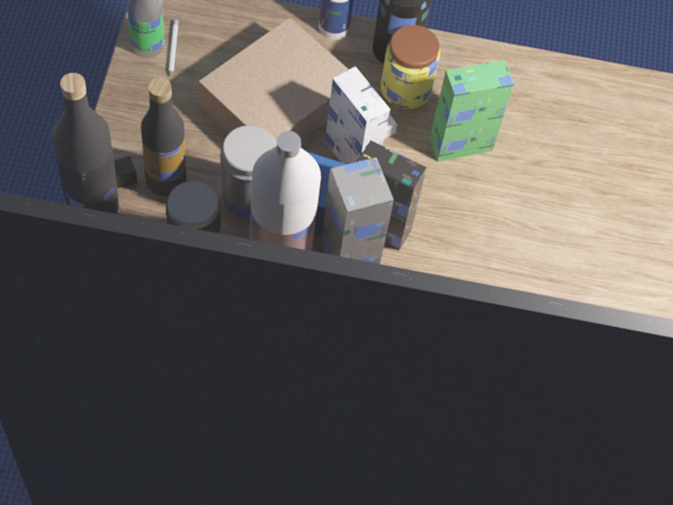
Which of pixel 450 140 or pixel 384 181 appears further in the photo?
pixel 450 140

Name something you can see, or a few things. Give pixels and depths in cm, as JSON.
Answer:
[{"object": "jar", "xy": [241, 166], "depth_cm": 186.3}]

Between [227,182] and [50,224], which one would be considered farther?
[227,182]

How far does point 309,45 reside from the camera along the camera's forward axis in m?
2.057

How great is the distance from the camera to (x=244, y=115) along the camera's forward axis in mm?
1986

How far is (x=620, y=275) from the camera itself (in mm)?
1974

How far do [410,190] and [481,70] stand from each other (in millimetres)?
224

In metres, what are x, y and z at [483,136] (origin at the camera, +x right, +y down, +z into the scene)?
(0.219, -0.172, 2.017)

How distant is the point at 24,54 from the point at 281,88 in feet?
3.829

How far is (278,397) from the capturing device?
163.2 centimetres

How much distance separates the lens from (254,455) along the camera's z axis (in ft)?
5.962

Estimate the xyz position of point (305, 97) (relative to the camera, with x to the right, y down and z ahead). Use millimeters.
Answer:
(-46, -230, 2010)

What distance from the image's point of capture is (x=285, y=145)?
1670 millimetres

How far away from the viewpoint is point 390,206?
1.785 meters

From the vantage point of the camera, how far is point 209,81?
79.18 inches

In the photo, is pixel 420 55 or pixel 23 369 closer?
pixel 23 369

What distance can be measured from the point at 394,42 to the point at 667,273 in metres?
0.524

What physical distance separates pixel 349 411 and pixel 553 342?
338 mm
